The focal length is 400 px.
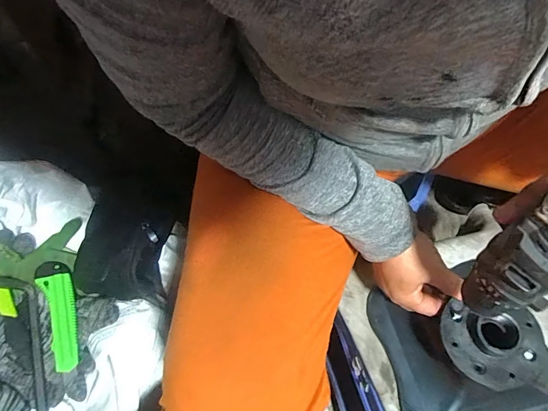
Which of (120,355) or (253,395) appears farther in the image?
(120,355)

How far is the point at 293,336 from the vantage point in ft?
1.050

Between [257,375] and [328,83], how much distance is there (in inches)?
8.44

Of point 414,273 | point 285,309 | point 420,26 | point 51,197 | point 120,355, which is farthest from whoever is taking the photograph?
point 51,197

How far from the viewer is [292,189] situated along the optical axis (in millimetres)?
355

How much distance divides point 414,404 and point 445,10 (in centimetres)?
40.2

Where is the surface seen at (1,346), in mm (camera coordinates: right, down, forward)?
(-348, 180, 490)

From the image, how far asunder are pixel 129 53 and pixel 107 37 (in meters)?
0.014

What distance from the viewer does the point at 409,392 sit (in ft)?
1.404

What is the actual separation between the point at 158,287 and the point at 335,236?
12.06 inches

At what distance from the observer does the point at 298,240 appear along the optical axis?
362 mm

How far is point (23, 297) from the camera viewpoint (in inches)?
20.44

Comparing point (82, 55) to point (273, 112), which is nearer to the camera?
point (273, 112)

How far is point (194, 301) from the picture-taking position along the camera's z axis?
1.052 feet

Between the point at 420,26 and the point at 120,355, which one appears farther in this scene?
the point at 120,355

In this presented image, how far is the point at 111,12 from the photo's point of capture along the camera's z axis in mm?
205

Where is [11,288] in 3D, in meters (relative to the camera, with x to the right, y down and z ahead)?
(-0.349, 0.111, 0.516)

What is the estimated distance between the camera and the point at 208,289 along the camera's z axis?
320 millimetres

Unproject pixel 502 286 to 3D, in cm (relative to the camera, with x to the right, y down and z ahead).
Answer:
(15.2, 5.4, 26.4)

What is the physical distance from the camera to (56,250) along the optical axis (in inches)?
21.97

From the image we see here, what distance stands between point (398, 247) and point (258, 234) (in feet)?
0.433

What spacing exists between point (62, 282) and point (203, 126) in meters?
0.357

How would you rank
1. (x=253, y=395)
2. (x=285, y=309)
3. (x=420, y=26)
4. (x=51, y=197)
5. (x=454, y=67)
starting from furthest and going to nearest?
(x=51, y=197)
(x=285, y=309)
(x=253, y=395)
(x=454, y=67)
(x=420, y=26)
